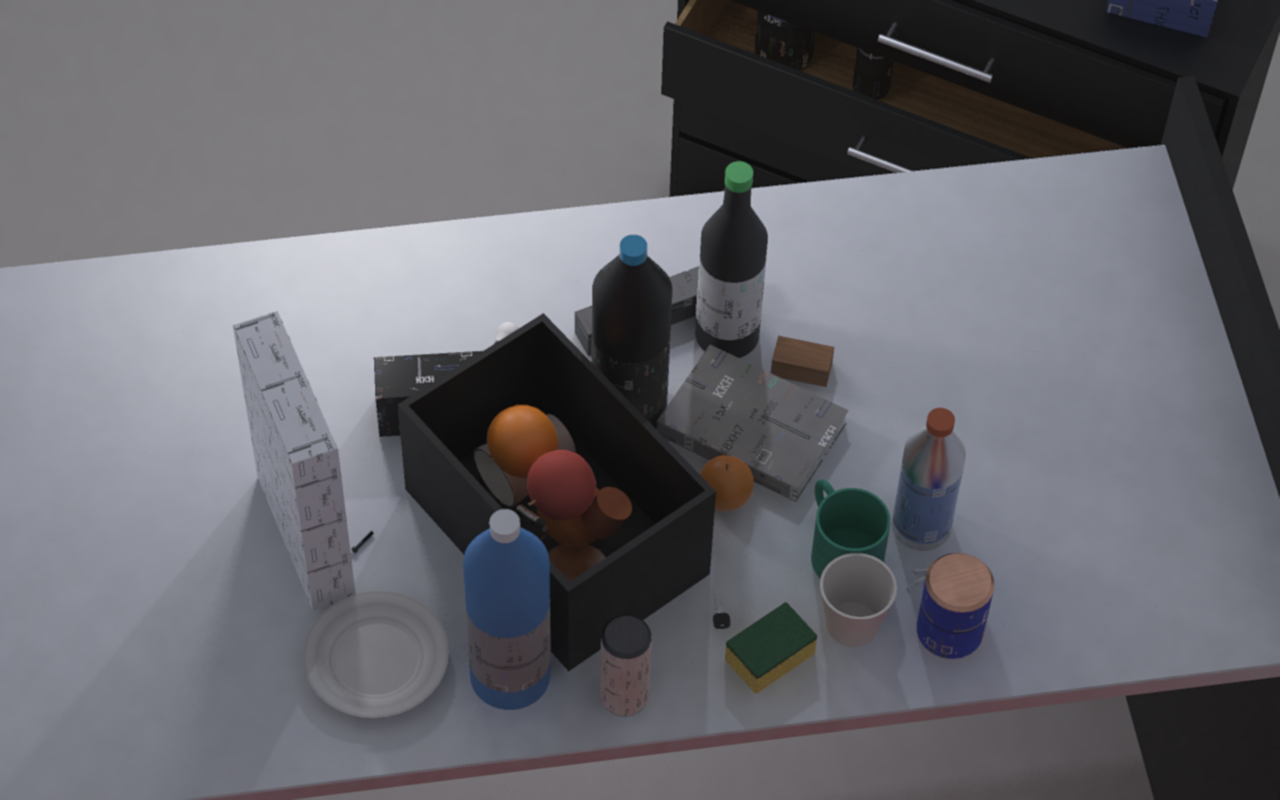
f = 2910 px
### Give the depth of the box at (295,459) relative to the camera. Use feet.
9.7 feet.

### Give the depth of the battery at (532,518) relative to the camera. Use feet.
10.4 feet.

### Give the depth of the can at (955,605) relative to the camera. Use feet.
10.1 feet.

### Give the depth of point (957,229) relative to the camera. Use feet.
11.5 feet.

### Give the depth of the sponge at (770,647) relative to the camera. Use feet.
10.3 feet.

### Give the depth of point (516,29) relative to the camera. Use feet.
15.7 feet.

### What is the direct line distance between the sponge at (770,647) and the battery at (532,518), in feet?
1.0 feet.

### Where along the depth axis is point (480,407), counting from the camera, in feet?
10.7 feet.

